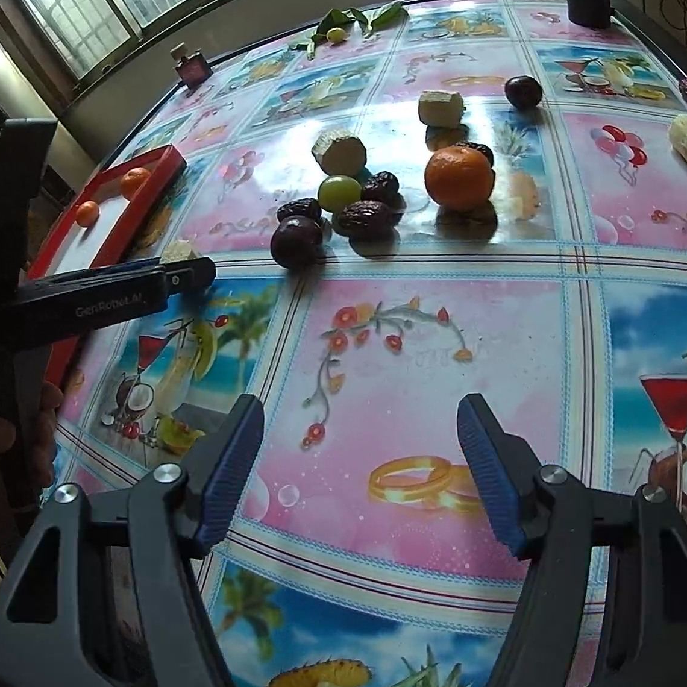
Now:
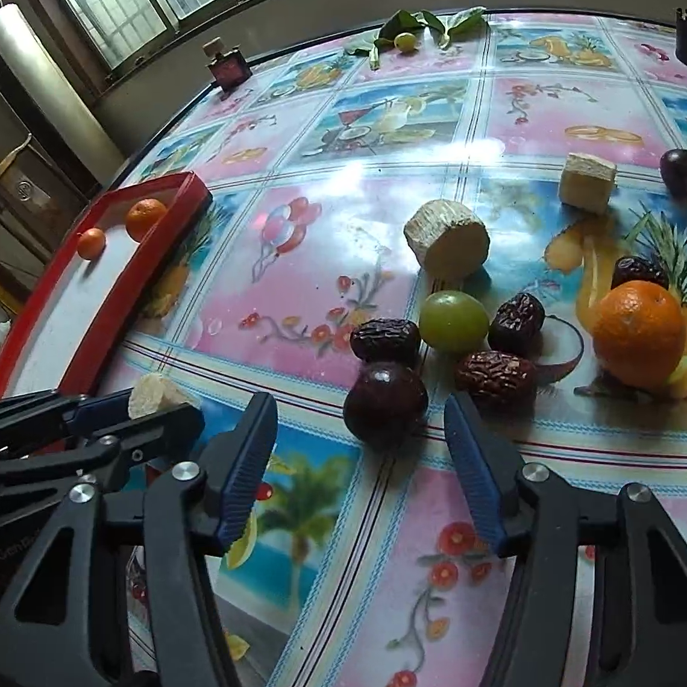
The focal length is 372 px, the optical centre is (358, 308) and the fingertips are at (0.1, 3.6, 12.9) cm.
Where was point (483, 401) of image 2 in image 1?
[354, 229]
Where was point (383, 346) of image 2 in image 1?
[295, 211]
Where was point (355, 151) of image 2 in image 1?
[289, 117]
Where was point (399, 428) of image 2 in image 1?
[306, 257]
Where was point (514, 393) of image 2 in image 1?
[372, 218]
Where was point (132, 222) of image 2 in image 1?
[125, 185]
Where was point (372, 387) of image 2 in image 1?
[284, 228]
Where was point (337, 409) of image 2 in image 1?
[271, 259]
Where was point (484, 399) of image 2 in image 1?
[354, 227]
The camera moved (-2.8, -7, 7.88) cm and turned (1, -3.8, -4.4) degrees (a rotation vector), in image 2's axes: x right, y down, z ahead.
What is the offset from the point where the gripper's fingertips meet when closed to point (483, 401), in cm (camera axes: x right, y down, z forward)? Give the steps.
Same point in image 1: (354, 229)
Lens distortion: small
With the camera's turn undone = (354, 229) rotated by (-1, 3.8, 4.4) degrees = (384, 236)
Shift in y = 236 - 401 = -165 px
Pixels from centre = 236 - 308 = -72 px
Depth = (focal length × move down - pixels from centre × move ahead) / shift = (372 × (-7) - (-72) × 7.88) / (-165) = (-2604 - (-567.36)) / (-165) = -2036.64 / (-165) = 12.3 cm
Right of the camera ≈ 4.4 cm
Down from the camera ≈ 3.3 cm
Offset = (right, down, depth) - fingertips = (4.4, 3.3, 12.3) - (0.1, 3.6, 12.9) = (4.3, -0.3, -0.6) cm
Between the fingers? maybe
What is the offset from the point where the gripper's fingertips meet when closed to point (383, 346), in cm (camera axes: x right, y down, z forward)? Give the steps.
Same point in image 1: (295, 211)
Lens distortion: small
With the camera's turn undone = (295, 211) rotated by (-1, 3.8, 4.4) degrees = (328, 215)
Shift in y = 215 - 346 = -131 px
Pixels from centre = 215 - 308 = -93 px
Depth = (focal length × move down - pixels from centre × move ahead) / shift = (372 × (-7) - (-93) × 7.88) / (-131) = (-2604 - (-732.84)) / (-131) = -1871.16 / (-131) = 14.3 cm
Right of the camera = (x - centre x) × depth / focal length = (383 - 358) × 14.3 / 372 = 1.0 cm
Down from the camera = (y - centre y) × depth / focal length = (346 - 308) × 14.3 / 372 = 1.5 cm
Offset = (right, down, depth) - fingertips = (1.0, 1.5, 14.3) - (0.1, 3.6, 12.9) = (0.9, -2.1, 1.4) cm
Between the fingers? no
